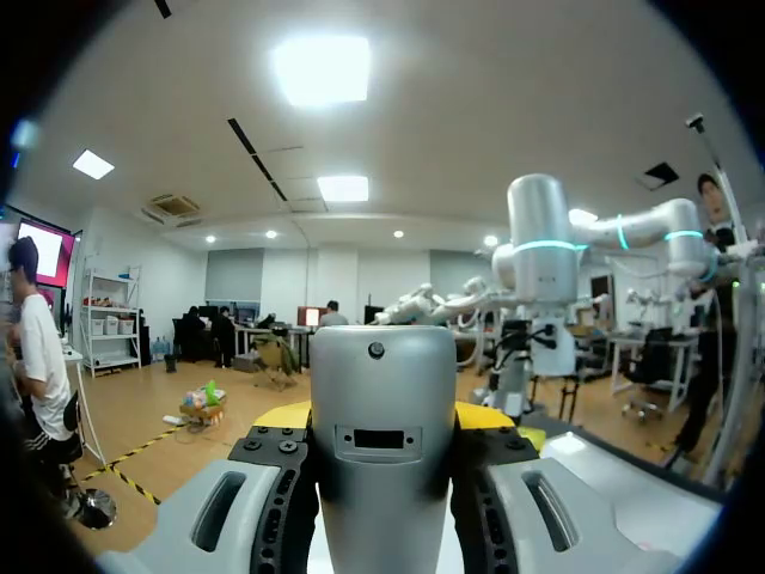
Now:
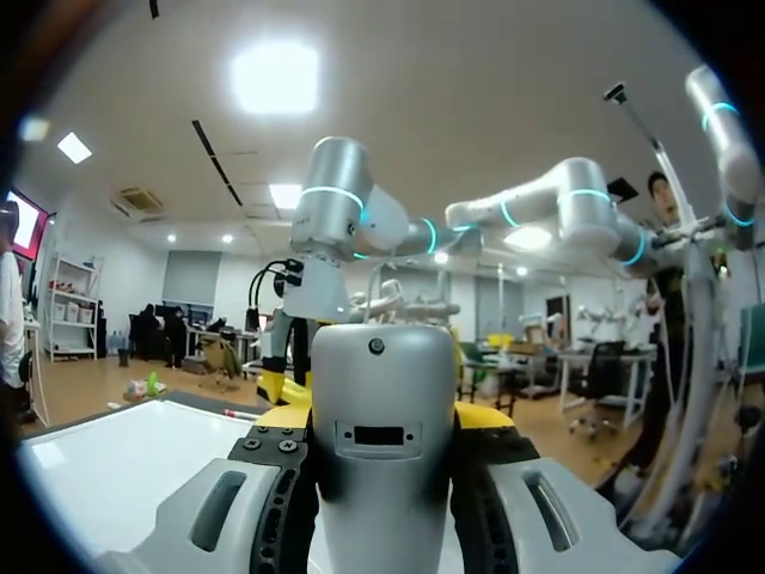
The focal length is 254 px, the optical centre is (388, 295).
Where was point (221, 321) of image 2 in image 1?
[271, 317]
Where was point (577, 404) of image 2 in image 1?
[626, 388]
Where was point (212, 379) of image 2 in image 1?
[267, 377]
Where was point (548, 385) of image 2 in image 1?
[598, 368]
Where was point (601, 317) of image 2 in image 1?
[648, 300]
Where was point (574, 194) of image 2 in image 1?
[681, 234]
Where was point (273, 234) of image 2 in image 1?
[321, 227]
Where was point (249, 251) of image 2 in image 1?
[295, 245]
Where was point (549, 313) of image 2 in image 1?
[595, 294]
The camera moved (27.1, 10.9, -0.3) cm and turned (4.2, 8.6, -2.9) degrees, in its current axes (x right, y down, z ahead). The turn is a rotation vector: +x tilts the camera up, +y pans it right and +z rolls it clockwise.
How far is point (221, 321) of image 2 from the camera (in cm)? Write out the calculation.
In image 1: (271, 317)
Lens distortion: too large to triangulate
Depth by eye ≈ 407.4 cm
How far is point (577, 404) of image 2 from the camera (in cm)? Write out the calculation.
In image 1: (626, 388)
Lens distortion: too large to triangulate
Depth by eye ≈ 238.7 cm
